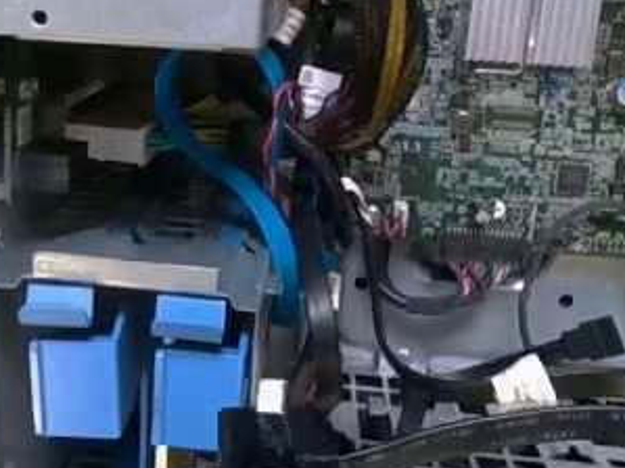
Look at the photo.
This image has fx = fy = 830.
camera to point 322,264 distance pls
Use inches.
9.1
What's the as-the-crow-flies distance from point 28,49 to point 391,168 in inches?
6.4
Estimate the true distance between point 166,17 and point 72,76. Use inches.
2.5
